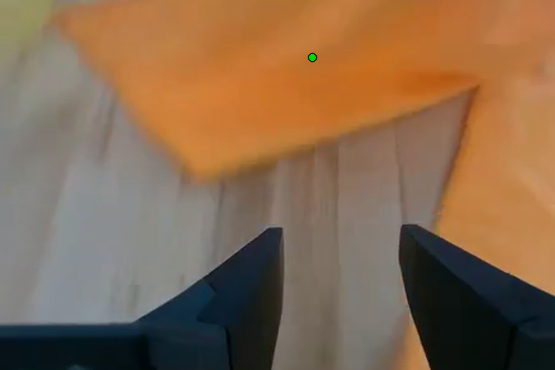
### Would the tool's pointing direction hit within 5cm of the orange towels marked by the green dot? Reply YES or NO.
YES

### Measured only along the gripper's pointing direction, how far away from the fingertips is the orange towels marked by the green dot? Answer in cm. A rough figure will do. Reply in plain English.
I'd say 23cm.

